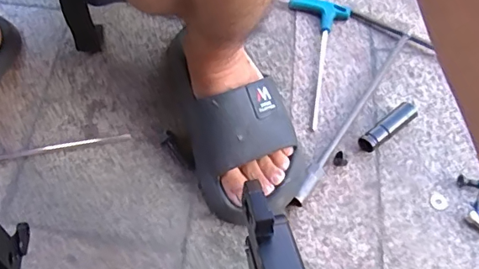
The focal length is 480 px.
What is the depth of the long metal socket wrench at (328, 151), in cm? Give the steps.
Edges: (403, 35), (295, 203)
True size across the line of sight ≈ 23.2 cm
Size in the image = √((403 - 295)² + (203 - 35)²) = 200 px
Depth = focal length × true size / size in the image = 480 × 23.2 / 200 = 55.7 cm
